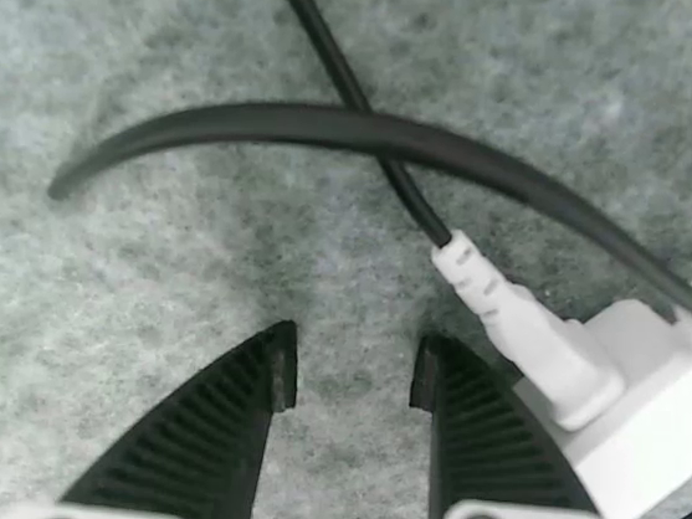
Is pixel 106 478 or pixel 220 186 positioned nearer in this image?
pixel 106 478

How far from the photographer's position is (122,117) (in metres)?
0.100

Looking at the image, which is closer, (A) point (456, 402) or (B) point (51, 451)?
(A) point (456, 402)

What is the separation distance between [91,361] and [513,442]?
95mm

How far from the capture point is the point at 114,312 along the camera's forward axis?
0.123m

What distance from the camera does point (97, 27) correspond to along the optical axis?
0.303ft

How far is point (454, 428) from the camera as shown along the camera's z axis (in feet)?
0.313

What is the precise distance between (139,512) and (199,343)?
53mm

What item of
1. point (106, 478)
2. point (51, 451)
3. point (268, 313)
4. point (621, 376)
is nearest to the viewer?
point (106, 478)

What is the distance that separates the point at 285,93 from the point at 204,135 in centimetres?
3.6

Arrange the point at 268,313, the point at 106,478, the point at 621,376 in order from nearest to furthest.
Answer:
the point at 106,478
the point at 621,376
the point at 268,313

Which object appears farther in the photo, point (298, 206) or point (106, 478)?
point (298, 206)

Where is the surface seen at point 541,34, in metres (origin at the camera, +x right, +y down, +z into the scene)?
(0.032, -0.037, 0.093)

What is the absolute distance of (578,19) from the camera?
0.092m

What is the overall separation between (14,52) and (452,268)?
0.280 ft

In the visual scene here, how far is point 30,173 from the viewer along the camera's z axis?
0.347ft

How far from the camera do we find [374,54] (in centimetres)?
9.5

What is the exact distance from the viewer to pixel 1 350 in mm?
129

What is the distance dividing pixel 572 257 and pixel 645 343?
20 millimetres

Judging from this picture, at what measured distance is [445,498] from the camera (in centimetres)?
8.3

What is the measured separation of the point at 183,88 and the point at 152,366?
6.7 centimetres

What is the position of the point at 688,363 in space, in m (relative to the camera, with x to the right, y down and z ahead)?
(0.058, 0.018, 0.099)

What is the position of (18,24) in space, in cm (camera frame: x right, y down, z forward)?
(-5.5, -3.9, 9.2)
